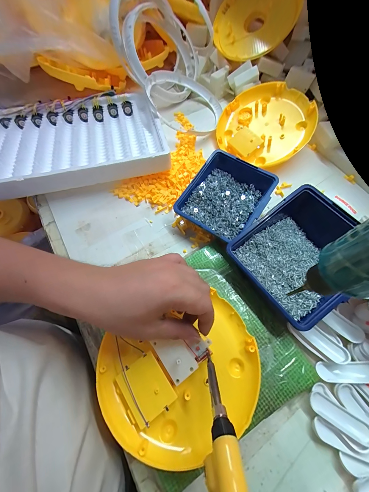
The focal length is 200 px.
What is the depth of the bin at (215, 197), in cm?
33.8
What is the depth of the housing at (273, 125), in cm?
42.4
